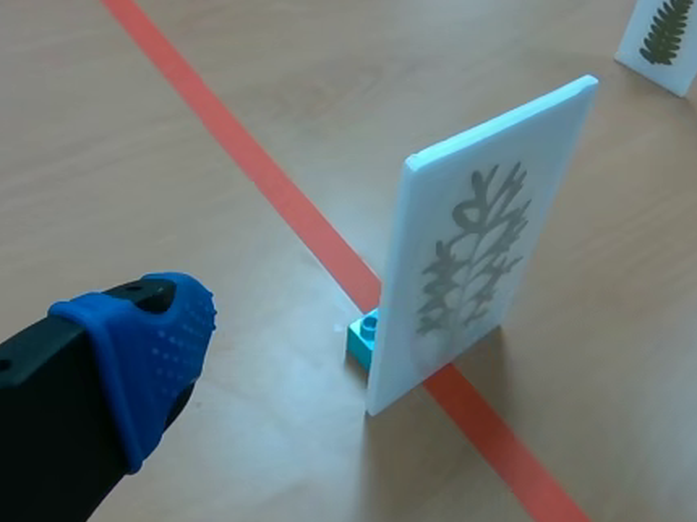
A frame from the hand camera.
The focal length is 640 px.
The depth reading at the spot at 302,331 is 31.3 cm.
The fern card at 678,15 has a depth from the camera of 44.1 cm.
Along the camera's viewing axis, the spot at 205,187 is 36.5 cm out.
